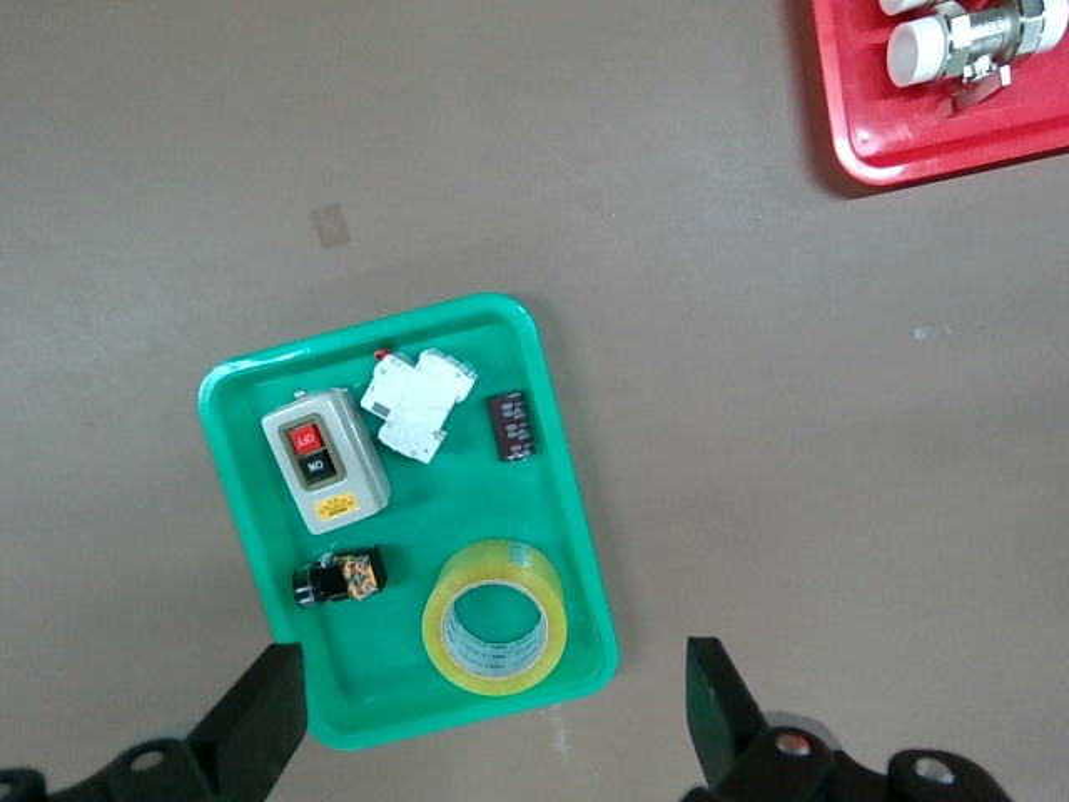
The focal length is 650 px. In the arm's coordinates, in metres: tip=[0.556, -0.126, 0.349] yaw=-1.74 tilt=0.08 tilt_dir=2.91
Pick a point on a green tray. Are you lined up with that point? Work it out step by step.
Green tray: pixel (376, 692)
Where the gripper would land: (528, 415)
Error right in the picture ≈ -0.137 m
Error up in the picture ≈ -0.243 m
Picture right, in the arm's axes = (cos(yaw), sin(yaw)) = (cos(-1.74), sin(-1.74)) = (-0.168, -0.986)
Picture up, in the arm's axes = (-sin(yaw), cos(yaw)) = (0.986, -0.168)
Move = error right · picture right + error up · picture up = -0.137 · (-0.168, -0.986) + (-0.243) · (0.986, -0.168) = (-0.217, 0.176) m
Goal = tip + move = (0.556, -0.126) + (-0.217, 0.176) = (0.339, 0.050) m
Distance to move = √((-0.217)² + 0.176²) = 0.279 m
Lined up (within 0.02 m)? 0.279 ≥ 0.02, so no
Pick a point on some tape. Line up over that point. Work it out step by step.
Tape: pixel (480, 667)
Where the gripper would land: (528, 415)
Error right in the picture ≈ -0.042 m
Error up in the picture ≈ -0.198 m
Picture right, in the arm's axes = (cos(yaw), sin(yaw)) = (cos(-1.74), sin(-1.74)) = (-0.168, -0.986)
Picture up, in the arm's axes = (-sin(yaw), cos(yaw)) = (0.986, -0.168)
Move = error right · picture right + error up · picture up = -0.042 · (-0.168, -0.986) + (-0.198) · (0.986, -0.168) = (-0.188, 0.075) m
Goal = tip + move = (0.556, -0.126) + (-0.188, 0.075) = (0.368, -0.051) m
Distance to move = √((-0.188)² + 0.075²) = 0.202 m
Lined up already (within 0.02 m)? 0.202 ≥ 0.02, so no
